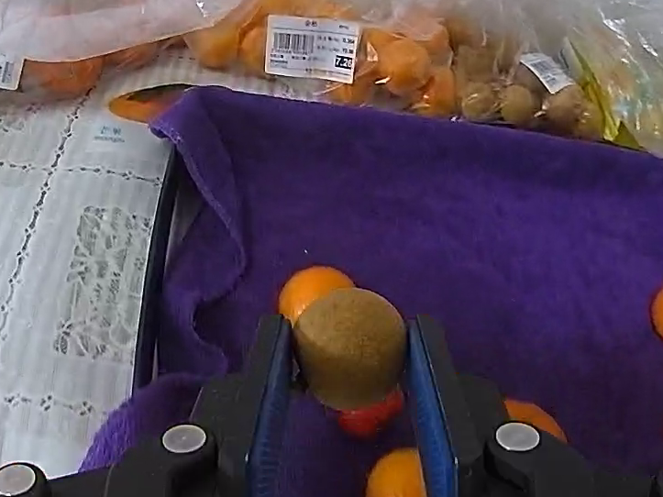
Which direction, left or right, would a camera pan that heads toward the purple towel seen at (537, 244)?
right
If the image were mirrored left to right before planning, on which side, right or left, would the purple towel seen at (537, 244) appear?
left
